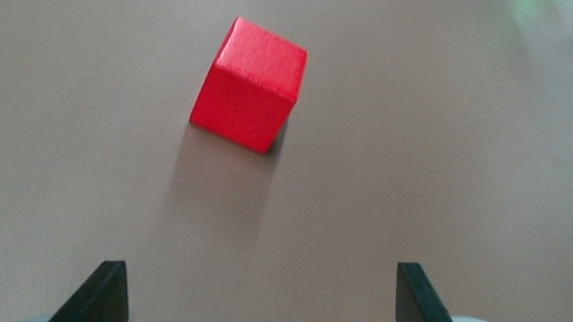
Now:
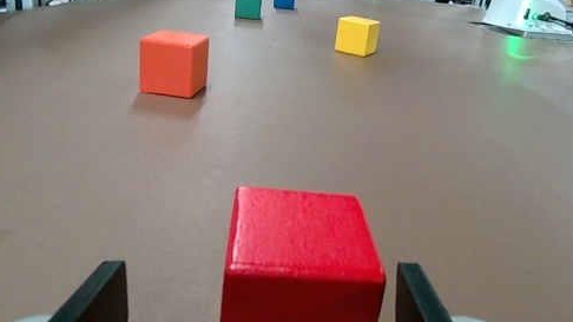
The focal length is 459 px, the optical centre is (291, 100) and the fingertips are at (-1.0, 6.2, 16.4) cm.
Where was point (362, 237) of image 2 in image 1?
[296, 75]
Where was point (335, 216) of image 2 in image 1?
[287, 57]
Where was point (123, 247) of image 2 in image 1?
[153, 23]
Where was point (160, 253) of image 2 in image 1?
[176, 37]
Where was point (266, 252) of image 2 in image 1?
[239, 61]
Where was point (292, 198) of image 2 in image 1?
[267, 37]
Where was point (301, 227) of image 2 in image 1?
[264, 55]
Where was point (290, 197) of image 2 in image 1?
[266, 36]
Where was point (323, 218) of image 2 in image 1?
[280, 56]
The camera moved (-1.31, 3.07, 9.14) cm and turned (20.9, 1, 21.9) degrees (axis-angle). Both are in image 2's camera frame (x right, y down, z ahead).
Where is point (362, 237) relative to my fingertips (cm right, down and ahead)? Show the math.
Match in image 1: (296, 75)
Lens distortion: small
Corrected for the turn = (296, 75) rotated by (-20.9, -1, -21.9) degrees = (311, 244)
Disparity in x = 311 - 362 = -51 px
Pixels from centre = 311 - 291 = 20 px
Depth = (focal length × move right - pixels from centre × move ahead) / disparity = (459 × (-1.31) - 20 × 9.14) / (-51) = (-601.29 - 182.8) / (-51) = -784.09 / (-51) = 15.4 cm
Right of the camera = (x - centre x) × depth / focal length = (362 - 291) × 15.4 / 459 = 2.4 cm
Down from the camera = (y - centre y) × depth / focal length = (237 - 100) × 15.4 / 459 = 4.6 cm
From the fingertips = (right, down, depth) - fingertips = (2.4, 4.6, 15.4) - (-1.0, 6.2, 16.4) = (3.4, -1.6, -1.0) cm
Would the fingertips close on that exact spot? maybe
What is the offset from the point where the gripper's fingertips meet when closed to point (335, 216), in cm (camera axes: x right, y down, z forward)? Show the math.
Match in image 1: (287, 57)
Lens distortion: small
Corrected for the turn = (287, 57) rotated by (-20.9, -1, -21.9) degrees = (295, 230)
Disparity in x = 295 - 335 = -40 px
Pixels from centre = 295 - 291 = 4 px
Depth = (focal length × move right - pixels from centre × move ahead) / disparity = (459 × (-1.31) - 4 × 9.14) / (-40) = (-601.29 - 36.56) / (-40) = -637.85 / (-40) = 15.9 cm
Right of the camera = (x - centre x) × depth / focal length = (335 - 291) × 15.9 / 459 = 1.5 cm
Down from the camera = (y - centre y) × depth / focal length = (216 - 100) × 15.9 / 459 = 4.0 cm
From the fingertips = (right, down, depth) - fingertips = (1.5, 4.0, 15.9) - (-1.0, 6.2, 16.4) = (2.5, -2.2, -0.5) cm
Would the fingertips close on that exact spot? no
